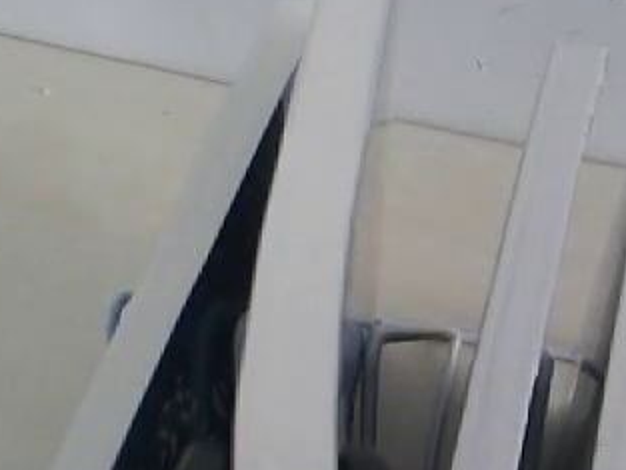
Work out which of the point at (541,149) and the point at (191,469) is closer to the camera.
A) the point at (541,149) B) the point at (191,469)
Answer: B
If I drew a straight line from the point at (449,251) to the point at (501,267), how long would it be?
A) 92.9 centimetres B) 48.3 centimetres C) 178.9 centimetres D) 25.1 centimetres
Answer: D
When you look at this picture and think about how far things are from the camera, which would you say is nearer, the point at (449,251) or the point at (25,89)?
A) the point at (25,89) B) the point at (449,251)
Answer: B
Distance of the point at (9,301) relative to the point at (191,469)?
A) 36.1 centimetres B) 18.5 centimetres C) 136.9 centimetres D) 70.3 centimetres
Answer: A
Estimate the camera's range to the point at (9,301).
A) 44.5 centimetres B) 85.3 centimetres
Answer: A
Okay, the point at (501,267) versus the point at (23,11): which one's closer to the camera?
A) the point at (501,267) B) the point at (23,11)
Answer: A
